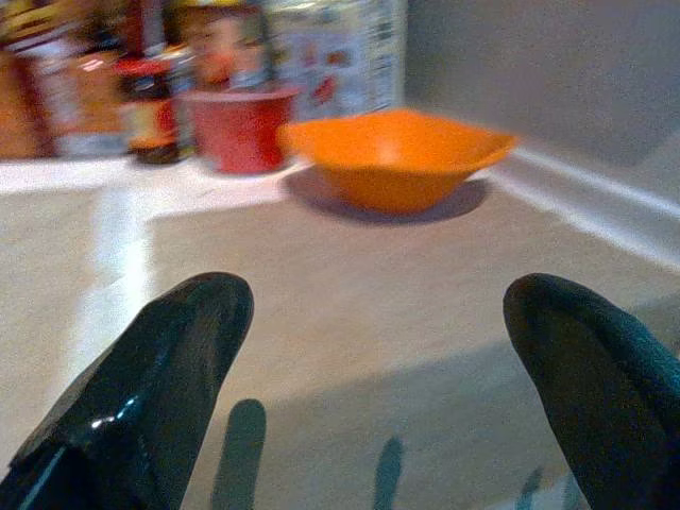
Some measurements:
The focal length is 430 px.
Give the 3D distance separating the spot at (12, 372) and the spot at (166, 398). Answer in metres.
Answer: Around 0.196 m.
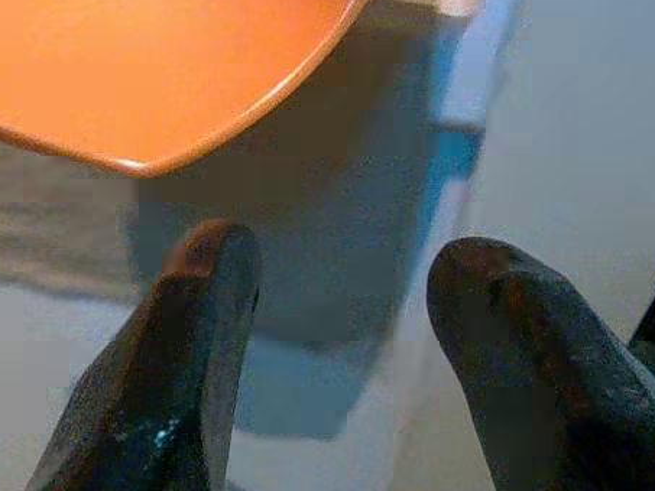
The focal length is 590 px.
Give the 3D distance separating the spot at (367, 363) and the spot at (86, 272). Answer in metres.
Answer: Around 0.193 m.
